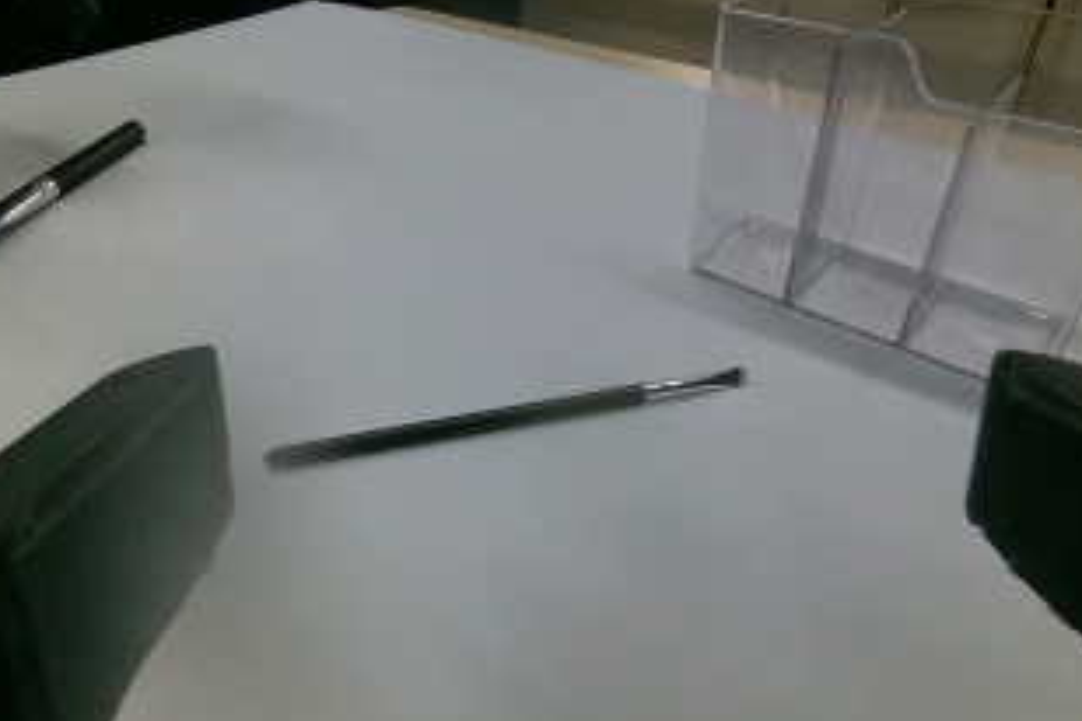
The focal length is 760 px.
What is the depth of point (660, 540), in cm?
19.6
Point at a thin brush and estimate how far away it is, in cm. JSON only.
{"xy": [302, 453], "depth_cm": 22.2}
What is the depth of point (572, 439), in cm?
22.7
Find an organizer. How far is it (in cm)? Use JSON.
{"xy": [940, 131], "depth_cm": 21.8}
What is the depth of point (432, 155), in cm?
39.8
